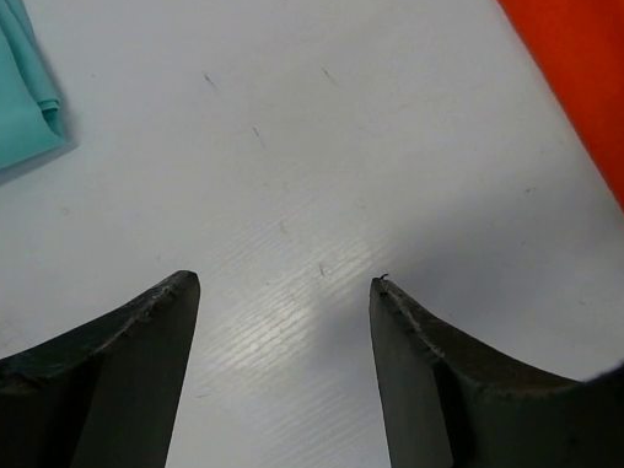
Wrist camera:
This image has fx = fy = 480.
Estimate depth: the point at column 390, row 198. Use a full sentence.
Relative to the camera, the point at column 390, row 198 sits at a depth of 12.6 inches.
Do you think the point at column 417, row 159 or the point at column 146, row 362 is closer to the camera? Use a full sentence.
Looking at the point at column 417, row 159 and the point at column 146, row 362, what sits nearer the lens is the point at column 146, row 362.
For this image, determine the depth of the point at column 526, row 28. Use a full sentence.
Looking through the camera, the point at column 526, row 28 is about 12.6 inches away.
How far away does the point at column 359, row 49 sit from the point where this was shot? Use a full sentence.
As far as I can tell, the point at column 359, row 49 is 13.2 inches from the camera.
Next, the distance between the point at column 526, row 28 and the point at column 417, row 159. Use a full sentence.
The actual distance between the point at column 526, row 28 and the point at column 417, row 159 is close to 4.4 inches.
